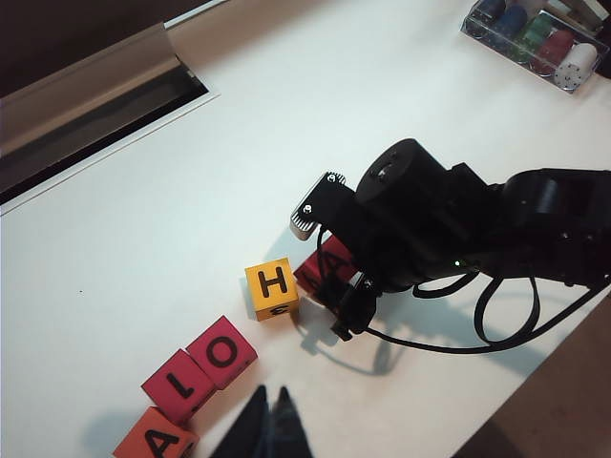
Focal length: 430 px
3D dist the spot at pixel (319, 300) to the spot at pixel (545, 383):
1098 mm
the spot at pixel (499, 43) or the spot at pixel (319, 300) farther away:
the spot at pixel (499, 43)
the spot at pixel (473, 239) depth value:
310 mm
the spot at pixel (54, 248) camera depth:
541 mm
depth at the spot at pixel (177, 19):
708 mm
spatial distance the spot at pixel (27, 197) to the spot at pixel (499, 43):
732 mm
